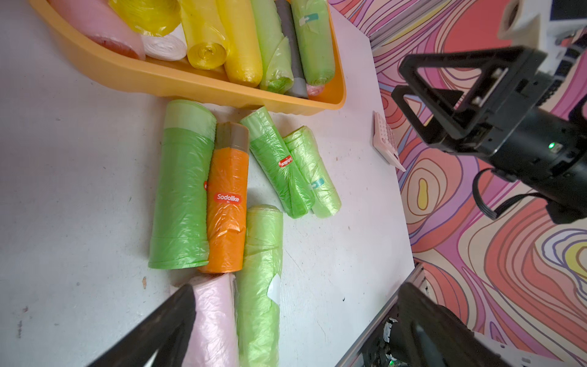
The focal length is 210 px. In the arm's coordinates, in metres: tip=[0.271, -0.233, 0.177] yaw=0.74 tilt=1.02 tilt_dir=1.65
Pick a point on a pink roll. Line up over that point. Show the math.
Pink roll: pixel (90, 16)
Going straight down, the gripper lands at: (181, 267)
Offset right in the image ≈ -0.099 m
Offset up in the image ≈ 0.173 m
Image right, in the arm's axes = (cos(yaw), sin(yaw)) = (cos(0.74), sin(0.74)) = (0.738, 0.674)
Image up, in the arm's axes = (-sin(yaw), cos(yaw)) = (-0.674, 0.738)
Move = offset right * image right + offset up * image up = -0.099 * (0.738, 0.674) + 0.173 * (-0.674, 0.738) = (-0.190, 0.061) m
New position = tip + move = (0.271, -0.233) + (-0.190, 0.061) = (0.081, -0.172) m
Distance to move = sqrt((-0.190)^2 + 0.061^2) = 0.200 m
Already lined up (within 0.02 m)? 0.200 >= 0.02, so no
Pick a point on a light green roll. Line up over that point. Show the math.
Light green roll: pixel (300, 142)
Going straight down, the gripper lands at: (181, 267)
Offset right in the image ≈ 0.123 m
Offset up in the image ≈ 0.152 m
Image right, in the arm's axes = (cos(yaw), sin(yaw)) = (cos(0.74), sin(0.74)) = (0.738, 0.674)
Image up, in the arm's axes = (-sin(yaw), cos(yaw)) = (-0.674, 0.738)
Move = offset right * image right + offset up * image up = 0.123 * (0.738, 0.674) + 0.152 * (-0.674, 0.738) = (-0.012, 0.195) m
New position = tip + move = (0.271, -0.233) + (-0.012, 0.195) = (0.259, -0.038) m
Distance to move = sqrt((-0.012)^2 + 0.195^2) = 0.195 m
Already lined up (within 0.02 m)? 0.195 >= 0.02, so no
